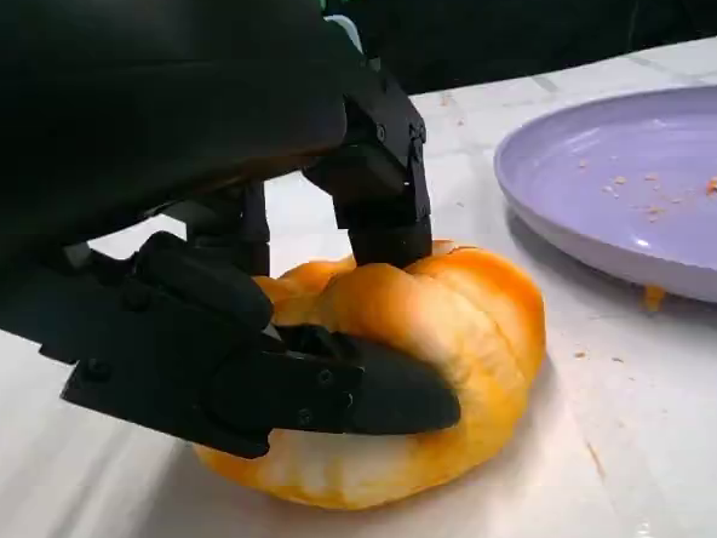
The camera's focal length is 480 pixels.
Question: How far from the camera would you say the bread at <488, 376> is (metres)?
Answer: The depth is 0.112 metres.

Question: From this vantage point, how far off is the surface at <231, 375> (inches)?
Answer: I'd estimate 3.3 inches.

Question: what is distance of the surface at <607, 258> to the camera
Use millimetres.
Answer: 160 millimetres or so.

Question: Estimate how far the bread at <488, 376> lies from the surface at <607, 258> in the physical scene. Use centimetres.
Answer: Roughly 7.7 centimetres.

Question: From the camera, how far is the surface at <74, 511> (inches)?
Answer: Estimated at 5.1 inches.

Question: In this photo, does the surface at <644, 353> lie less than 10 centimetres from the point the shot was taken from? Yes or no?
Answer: no

